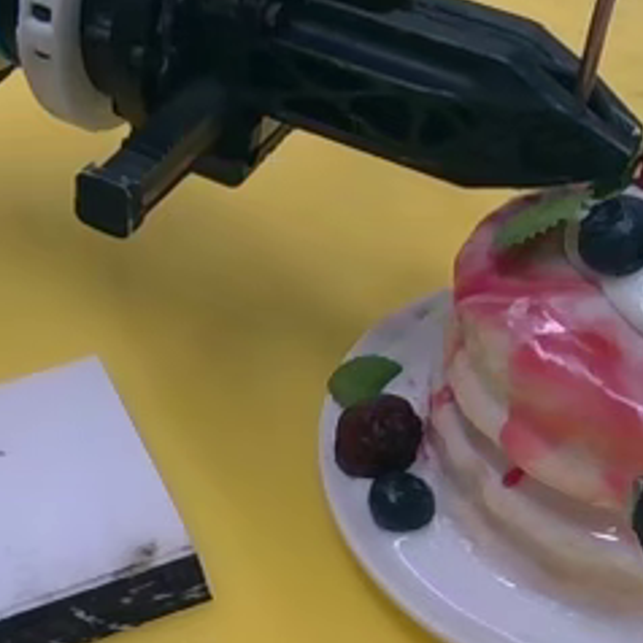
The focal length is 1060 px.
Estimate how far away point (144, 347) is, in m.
0.282
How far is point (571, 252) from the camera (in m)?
0.198
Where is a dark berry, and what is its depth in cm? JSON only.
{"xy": [379, 430], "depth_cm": 23.6}
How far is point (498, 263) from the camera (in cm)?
20.7
